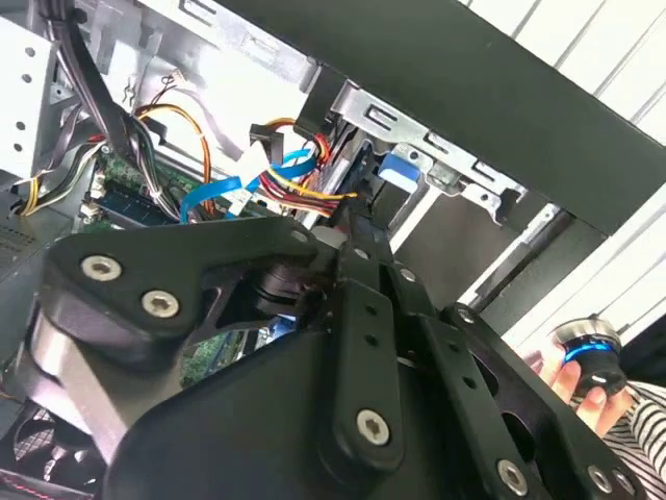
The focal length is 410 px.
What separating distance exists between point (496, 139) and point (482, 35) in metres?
0.034

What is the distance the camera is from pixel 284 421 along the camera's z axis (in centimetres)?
6.5

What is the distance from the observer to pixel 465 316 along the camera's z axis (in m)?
0.120

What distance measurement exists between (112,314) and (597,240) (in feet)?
0.570

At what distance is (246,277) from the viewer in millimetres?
106

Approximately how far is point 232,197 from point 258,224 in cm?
19.0

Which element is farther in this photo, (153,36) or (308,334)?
(153,36)

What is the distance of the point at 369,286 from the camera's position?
110 mm

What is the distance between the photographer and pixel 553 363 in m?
0.401

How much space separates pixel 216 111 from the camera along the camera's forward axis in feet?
1.033

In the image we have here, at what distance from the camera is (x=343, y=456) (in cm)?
5.8

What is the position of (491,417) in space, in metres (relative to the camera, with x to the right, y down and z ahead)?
(0.030, 0.032, 0.077)

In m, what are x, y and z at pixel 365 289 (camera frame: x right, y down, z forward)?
(0.008, 0.010, 0.098)

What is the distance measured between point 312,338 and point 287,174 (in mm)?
154

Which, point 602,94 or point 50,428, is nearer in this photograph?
point 602,94

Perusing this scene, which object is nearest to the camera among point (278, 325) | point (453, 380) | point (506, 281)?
point (453, 380)

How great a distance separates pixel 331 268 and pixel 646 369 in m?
0.814

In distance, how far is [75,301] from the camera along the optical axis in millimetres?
63

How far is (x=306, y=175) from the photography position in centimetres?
23.6

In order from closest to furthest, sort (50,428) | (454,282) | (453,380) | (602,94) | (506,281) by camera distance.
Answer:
(453,380) → (506,281) → (454,282) → (602,94) → (50,428)

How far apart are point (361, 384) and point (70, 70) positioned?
0.629ft

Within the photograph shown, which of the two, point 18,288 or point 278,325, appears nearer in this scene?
point 278,325

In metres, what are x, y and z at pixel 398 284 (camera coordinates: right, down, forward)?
(0.020, 0.011, 0.120)
